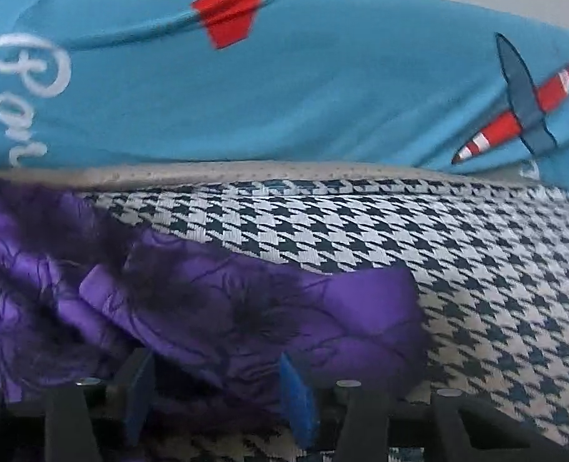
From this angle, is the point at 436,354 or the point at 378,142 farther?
the point at 378,142

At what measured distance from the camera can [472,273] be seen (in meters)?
0.31

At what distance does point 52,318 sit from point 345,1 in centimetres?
34.6

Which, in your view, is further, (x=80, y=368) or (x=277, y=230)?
(x=277, y=230)

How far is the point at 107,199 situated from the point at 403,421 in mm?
314

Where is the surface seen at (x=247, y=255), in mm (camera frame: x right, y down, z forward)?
(-23, 15, 289)

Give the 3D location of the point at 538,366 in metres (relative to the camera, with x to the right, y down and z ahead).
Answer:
(0.156, 0.078, 0.244)

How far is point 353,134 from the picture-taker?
0.41 metres

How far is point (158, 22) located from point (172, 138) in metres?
0.10

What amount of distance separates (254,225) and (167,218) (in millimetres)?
63

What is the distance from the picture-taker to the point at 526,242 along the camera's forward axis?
13.81 inches

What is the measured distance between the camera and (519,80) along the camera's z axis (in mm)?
418

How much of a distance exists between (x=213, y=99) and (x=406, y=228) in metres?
0.19

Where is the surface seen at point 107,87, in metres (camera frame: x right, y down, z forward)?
(-0.143, -0.121, 0.355)

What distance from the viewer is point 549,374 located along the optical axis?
239 mm

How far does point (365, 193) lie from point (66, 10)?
299mm

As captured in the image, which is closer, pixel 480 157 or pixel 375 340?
pixel 375 340

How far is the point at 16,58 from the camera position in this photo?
1.090 ft

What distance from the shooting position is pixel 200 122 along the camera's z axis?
37.8 cm

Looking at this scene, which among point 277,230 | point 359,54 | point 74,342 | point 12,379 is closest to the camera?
point 12,379

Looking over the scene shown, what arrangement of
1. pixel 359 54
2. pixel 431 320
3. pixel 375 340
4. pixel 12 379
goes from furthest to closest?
pixel 359 54 → pixel 431 320 → pixel 375 340 → pixel 12 379

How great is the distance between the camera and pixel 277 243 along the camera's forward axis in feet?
1.04

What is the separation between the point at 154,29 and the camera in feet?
1.14
